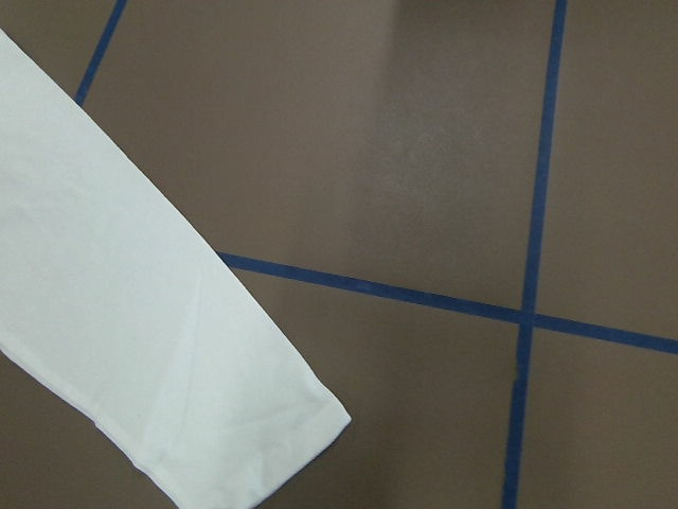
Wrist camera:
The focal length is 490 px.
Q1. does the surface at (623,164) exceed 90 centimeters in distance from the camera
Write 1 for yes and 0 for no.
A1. 0

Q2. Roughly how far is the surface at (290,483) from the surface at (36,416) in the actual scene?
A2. They're about 19.1 centimeters apart.

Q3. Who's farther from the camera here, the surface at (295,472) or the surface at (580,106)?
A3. The surface at (580,106), I'd say.

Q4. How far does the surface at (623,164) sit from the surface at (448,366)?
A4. My estimate is 21.2 centimeters.

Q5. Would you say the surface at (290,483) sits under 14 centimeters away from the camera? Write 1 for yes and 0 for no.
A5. 0

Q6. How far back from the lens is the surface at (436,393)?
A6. 34.3 centimeters.

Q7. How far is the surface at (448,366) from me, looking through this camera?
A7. I'd say 34.8 centimeters.

